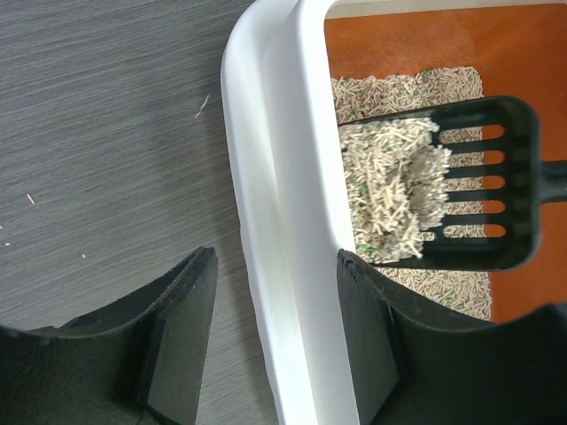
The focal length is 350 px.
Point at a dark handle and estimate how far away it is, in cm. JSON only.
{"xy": [554, 170], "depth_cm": 18.7}
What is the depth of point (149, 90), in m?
0.284
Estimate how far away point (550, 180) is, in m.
0.188
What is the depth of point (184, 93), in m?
0.290
